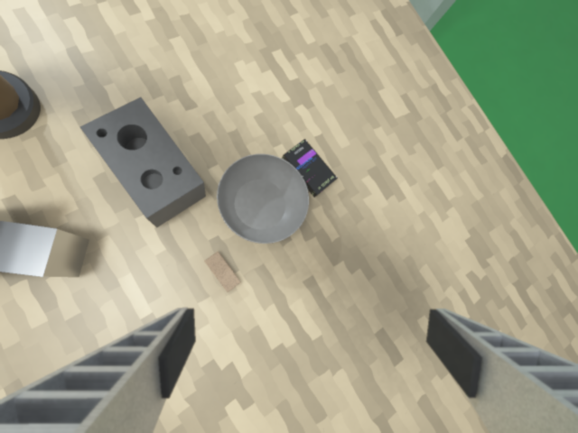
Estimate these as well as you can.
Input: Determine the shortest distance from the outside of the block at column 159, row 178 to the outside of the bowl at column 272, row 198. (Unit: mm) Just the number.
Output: 16
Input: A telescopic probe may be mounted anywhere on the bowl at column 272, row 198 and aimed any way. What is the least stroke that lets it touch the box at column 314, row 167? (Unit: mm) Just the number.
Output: 16
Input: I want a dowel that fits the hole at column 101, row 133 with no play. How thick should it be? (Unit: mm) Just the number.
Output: 12
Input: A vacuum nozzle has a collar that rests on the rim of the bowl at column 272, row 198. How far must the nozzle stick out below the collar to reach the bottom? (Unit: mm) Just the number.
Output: 40
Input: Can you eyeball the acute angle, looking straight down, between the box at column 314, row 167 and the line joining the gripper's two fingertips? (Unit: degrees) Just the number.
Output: 49
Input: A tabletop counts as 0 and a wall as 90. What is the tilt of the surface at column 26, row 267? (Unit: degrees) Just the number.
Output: 0
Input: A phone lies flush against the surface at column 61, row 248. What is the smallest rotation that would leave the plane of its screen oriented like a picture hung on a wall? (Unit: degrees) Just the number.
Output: 0
